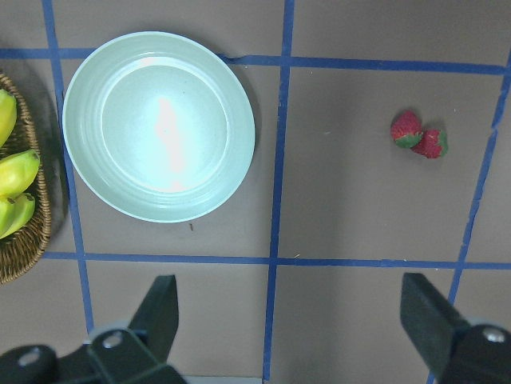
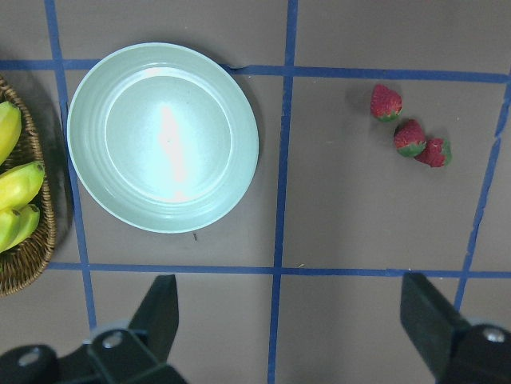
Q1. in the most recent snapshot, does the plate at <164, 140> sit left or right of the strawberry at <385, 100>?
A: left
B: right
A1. A

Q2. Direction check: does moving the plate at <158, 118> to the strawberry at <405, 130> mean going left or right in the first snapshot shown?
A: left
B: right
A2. B

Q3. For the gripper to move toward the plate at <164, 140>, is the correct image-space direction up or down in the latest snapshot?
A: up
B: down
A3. A

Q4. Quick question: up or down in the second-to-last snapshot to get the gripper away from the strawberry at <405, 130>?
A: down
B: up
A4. A

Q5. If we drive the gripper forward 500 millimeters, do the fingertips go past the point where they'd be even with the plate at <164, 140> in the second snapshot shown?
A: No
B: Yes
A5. B

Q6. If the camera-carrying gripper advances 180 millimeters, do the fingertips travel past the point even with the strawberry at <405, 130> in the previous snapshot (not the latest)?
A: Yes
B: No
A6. B

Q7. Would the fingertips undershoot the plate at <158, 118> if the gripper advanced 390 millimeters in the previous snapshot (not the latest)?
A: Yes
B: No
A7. B

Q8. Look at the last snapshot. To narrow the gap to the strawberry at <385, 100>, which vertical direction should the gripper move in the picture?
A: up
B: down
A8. A

